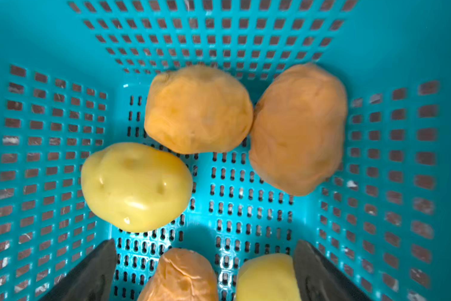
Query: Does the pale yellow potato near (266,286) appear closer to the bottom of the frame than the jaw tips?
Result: yes
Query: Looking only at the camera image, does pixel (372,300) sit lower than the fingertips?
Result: yes
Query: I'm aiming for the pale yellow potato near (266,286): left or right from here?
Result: right
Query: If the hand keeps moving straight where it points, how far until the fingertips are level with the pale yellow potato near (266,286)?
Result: 2.1 cm
